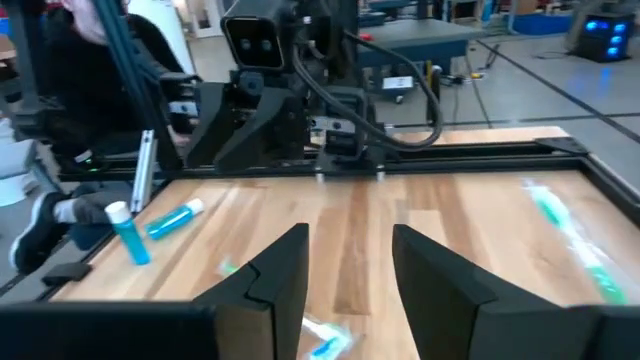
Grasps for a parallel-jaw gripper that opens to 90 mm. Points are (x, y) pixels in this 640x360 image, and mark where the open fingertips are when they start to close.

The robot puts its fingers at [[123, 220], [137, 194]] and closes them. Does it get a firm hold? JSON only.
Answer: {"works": false, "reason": "finger_hits_object"}

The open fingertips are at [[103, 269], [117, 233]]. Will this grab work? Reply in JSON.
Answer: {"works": false, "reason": "misses"}

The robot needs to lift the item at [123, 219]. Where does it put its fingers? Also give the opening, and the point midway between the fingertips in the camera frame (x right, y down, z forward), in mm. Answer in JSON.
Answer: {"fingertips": [[106, 234], [143, 217]], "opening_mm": 46, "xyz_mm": [-256, 60, 424]}

